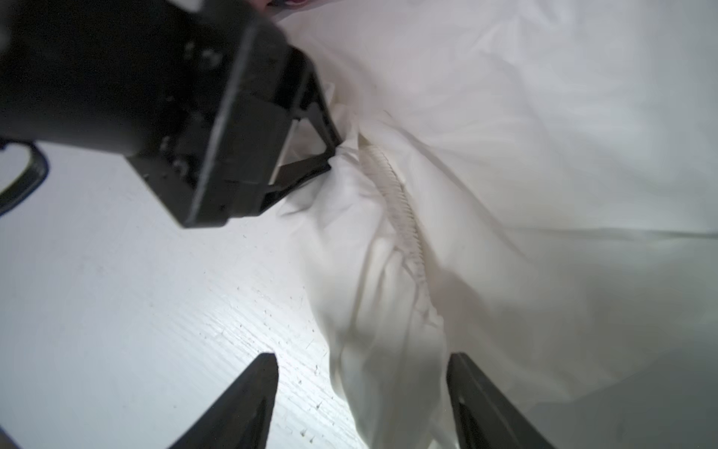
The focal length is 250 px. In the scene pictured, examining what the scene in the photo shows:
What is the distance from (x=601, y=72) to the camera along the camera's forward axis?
202 mm

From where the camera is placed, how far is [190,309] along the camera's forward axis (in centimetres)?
17.0

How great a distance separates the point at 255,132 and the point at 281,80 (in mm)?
20

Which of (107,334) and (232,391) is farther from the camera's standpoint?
(107,334)

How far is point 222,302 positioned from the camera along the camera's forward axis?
171 millimetres

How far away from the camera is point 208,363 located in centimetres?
16.5

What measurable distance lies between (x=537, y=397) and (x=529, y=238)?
97mm

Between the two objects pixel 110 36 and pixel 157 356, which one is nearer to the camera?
pixel 110 36

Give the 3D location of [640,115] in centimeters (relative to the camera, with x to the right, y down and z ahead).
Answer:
(21.5, -7.6, 19.2)

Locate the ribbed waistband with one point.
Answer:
(397, 195)

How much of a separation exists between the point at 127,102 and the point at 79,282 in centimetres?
18.0

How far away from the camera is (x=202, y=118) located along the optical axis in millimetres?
79

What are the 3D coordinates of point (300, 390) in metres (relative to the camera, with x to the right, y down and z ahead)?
(-0.038, 0.102, 0.164)

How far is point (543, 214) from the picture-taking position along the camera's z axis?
0.603 ft

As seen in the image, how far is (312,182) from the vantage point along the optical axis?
0.537 ft

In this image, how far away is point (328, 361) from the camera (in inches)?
6.14

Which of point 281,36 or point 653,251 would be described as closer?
point 281,36

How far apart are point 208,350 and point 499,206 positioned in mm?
223
